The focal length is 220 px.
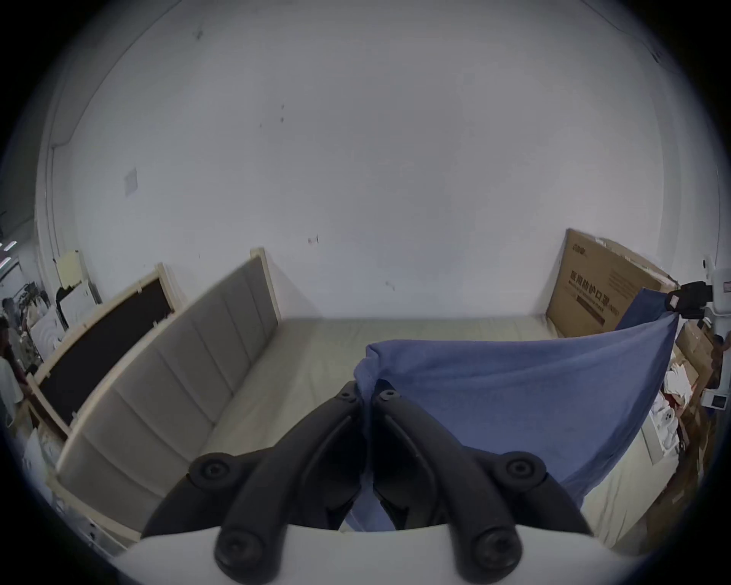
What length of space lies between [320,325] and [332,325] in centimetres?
6.7

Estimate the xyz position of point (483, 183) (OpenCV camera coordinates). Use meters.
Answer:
(0.476, -0.445, 0.719)

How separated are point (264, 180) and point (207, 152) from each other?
387 mm

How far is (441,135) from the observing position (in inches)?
25.60

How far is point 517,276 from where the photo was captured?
0.89 meters

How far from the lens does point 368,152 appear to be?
0.71 m

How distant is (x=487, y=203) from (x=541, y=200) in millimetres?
291

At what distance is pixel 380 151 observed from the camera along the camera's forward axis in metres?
0.71

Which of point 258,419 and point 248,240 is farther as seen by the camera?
point 248,240

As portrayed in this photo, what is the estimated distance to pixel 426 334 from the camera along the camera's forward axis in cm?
91.0

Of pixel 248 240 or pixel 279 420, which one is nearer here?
pixel 279 420

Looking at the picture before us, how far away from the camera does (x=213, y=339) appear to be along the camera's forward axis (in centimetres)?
58.7

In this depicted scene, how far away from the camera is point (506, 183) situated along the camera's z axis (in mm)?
702

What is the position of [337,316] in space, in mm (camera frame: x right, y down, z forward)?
(-142, 114, 1076)

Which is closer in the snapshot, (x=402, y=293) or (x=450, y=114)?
(x=450, y=114)

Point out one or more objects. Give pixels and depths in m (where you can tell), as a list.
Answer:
- olive-green sheet (317, 356): 0.829 m
- grey padded headboard (177, 375)

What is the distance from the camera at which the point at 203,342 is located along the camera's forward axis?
0.54 meters

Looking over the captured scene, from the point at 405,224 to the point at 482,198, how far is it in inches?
13.61
